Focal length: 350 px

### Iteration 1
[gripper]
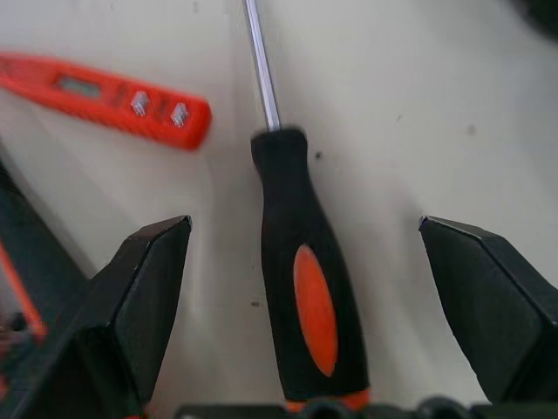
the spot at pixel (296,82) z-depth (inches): 5.2

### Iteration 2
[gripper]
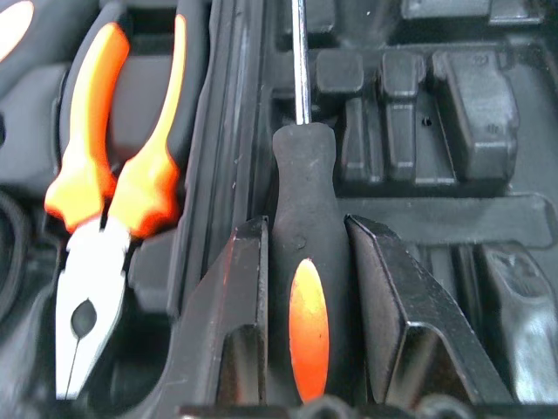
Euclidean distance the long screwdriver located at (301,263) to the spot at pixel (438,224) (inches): 2.5
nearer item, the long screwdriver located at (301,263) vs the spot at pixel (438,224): long screwdriver located at (301,263)
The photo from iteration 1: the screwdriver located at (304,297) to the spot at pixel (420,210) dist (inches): 2.1
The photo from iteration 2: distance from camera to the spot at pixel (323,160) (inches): 3.6
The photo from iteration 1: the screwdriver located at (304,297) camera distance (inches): 3.6
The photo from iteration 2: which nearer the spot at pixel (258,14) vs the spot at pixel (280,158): spot at pixel (280,158)
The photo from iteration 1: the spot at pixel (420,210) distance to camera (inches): 4.6
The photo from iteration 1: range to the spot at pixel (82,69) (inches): 4.8
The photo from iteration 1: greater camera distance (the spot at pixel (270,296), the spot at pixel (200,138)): spot at pixel (200,138)
